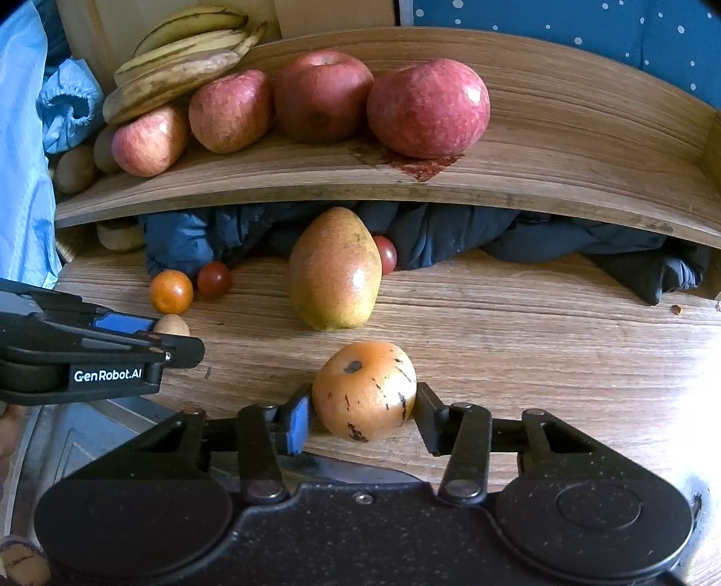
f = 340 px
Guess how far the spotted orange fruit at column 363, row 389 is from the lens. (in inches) 4.9 inches
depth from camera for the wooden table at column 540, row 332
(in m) 0.184 meters
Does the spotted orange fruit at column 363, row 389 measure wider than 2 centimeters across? Yes
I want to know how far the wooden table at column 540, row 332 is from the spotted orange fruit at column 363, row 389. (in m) 0.124 meters
